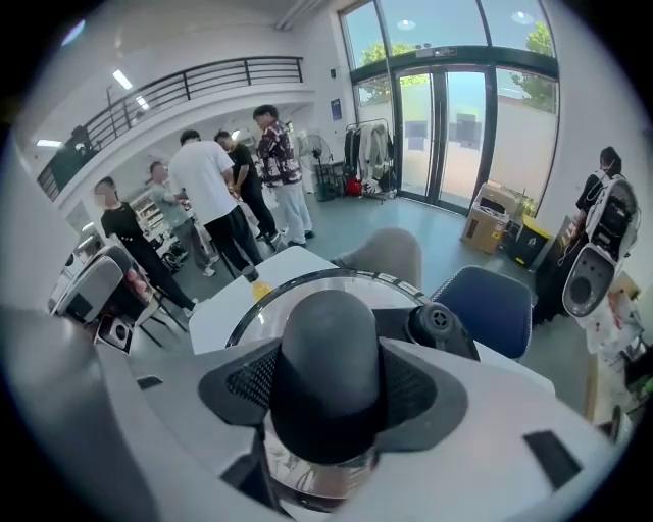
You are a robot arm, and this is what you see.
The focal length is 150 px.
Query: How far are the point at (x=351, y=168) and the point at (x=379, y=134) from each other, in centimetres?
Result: About 120.7 cm.
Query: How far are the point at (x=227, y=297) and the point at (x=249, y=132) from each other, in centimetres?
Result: About 678.2 cm.
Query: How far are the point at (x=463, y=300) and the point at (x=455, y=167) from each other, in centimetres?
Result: About 312.0 cm.
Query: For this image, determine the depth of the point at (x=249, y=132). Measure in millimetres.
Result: 4268 mm.
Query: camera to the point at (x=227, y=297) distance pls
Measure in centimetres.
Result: Around 61.3 cm.
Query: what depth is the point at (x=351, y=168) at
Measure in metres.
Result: The depth is 3.506 m.
